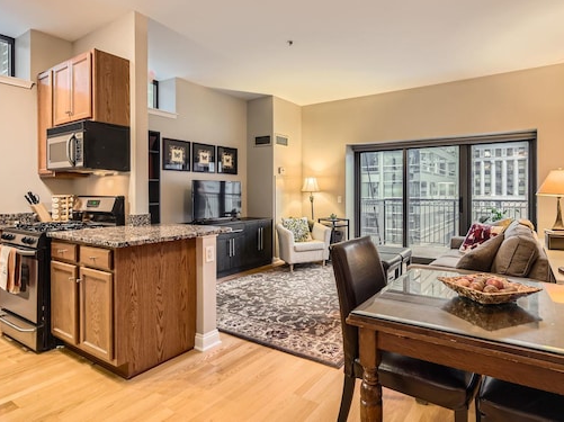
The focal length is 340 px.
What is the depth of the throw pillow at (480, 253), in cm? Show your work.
Edges: (455, 266), (504, 238)
Real size ~ 42.2 cm
Apparent size = sqrt((504 - 455)**2 + (266 - 238)**2) = 56 px
Depth = focal length * real size / apparent size = 340 * 42.2 / 56 = 256.2 cm
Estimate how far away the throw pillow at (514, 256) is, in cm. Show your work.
Edges: (494, 257), (537, 257)
Real size ~ 27.9 cm
Apparent size = 537 - 494 = 43 px
Depth = focal length * real size / apparent size = 340 * 27.9 / 43 = 220.6 cm
